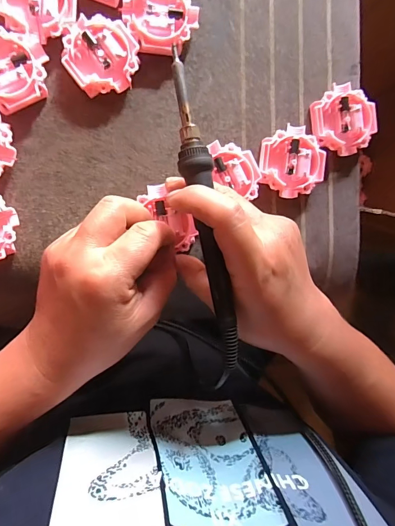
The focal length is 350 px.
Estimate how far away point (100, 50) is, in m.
0.25
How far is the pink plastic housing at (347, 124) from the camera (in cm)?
28.8
